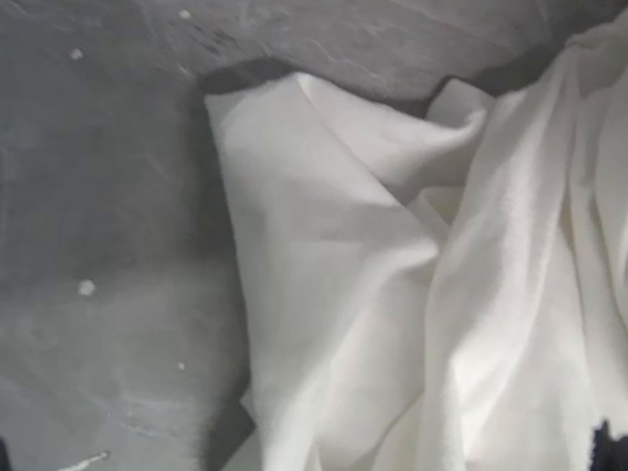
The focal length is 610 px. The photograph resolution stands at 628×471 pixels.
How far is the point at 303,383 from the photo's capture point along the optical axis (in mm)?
177

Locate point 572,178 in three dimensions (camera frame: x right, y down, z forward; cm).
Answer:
(8.5, -1.8, 20.1)

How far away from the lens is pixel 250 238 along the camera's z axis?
192mm

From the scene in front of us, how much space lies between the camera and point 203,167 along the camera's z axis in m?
0.217

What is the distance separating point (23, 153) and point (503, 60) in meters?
0.186

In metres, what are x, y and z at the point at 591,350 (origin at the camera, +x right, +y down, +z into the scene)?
(0.085, 0.031, 0.195)

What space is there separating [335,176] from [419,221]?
3.1cm

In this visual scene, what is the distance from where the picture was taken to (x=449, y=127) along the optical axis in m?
0.221

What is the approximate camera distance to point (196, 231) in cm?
21.7

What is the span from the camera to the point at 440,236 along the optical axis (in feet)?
0.672

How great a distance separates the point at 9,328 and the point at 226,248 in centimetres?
7.2

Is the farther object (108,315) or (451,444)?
(108,315)

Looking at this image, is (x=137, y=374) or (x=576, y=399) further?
(x=137, y=374)

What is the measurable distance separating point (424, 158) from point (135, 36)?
0.112 m

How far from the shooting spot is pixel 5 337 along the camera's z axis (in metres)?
0.203

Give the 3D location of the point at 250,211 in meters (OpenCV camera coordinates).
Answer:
(-0.020, -0.008, 0.192)

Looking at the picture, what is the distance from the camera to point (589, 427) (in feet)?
0.632

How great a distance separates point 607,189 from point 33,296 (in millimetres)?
185

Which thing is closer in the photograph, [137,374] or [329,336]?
[329,336]

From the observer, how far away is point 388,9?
233 millimetres

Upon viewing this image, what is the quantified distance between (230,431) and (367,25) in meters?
0.147
